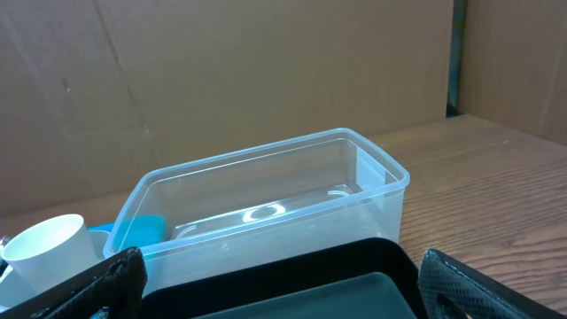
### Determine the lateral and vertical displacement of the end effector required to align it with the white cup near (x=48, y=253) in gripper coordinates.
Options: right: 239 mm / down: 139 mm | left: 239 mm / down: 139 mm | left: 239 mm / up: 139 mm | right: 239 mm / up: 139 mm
left: 239 mm / down: 139 mm

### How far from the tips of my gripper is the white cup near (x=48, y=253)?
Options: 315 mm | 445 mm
315 mm

